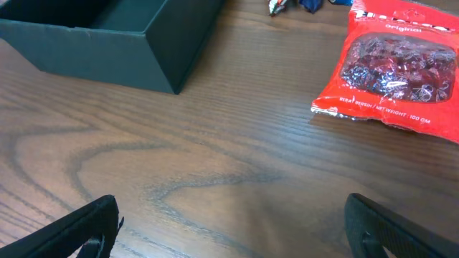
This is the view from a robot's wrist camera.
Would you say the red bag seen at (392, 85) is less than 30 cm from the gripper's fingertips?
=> Yep.
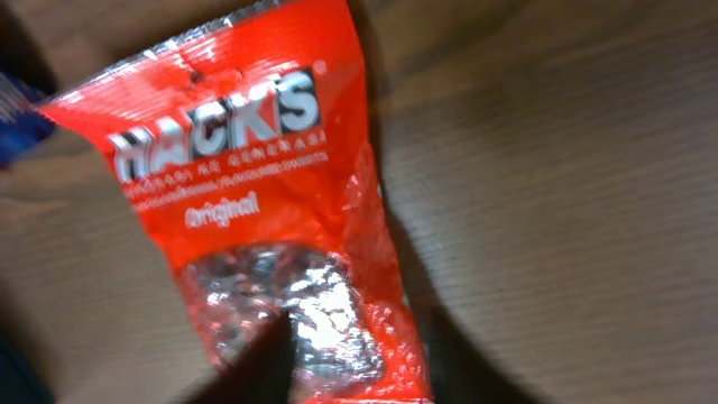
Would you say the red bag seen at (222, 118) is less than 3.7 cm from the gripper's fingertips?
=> Nope.
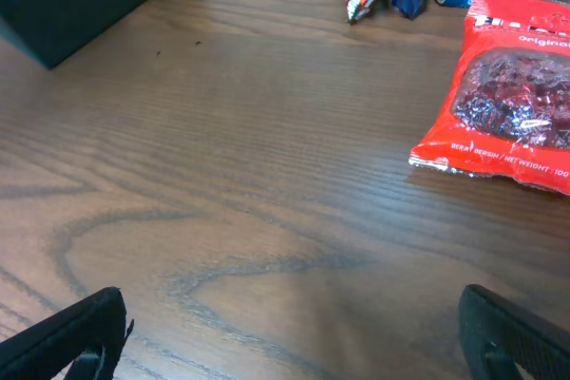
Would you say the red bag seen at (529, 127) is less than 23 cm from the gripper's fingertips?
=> Yep.
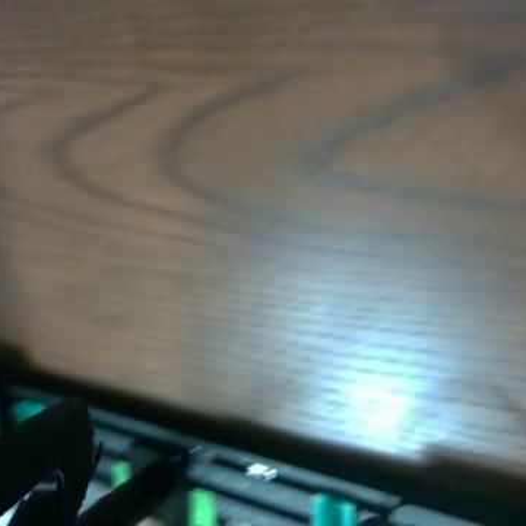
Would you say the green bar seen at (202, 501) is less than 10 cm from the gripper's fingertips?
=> Nope.
